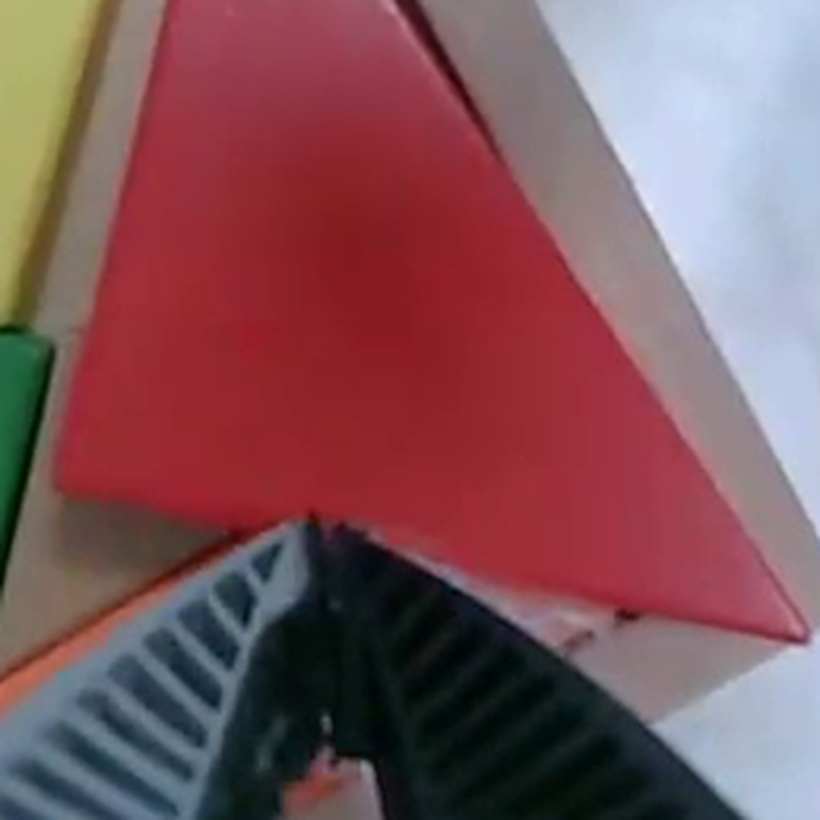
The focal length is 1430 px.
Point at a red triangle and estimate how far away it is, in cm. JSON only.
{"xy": [343, 330], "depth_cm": 13.4}
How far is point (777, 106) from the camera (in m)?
0.145
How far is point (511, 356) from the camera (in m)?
0.134
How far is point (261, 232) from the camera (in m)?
0.134
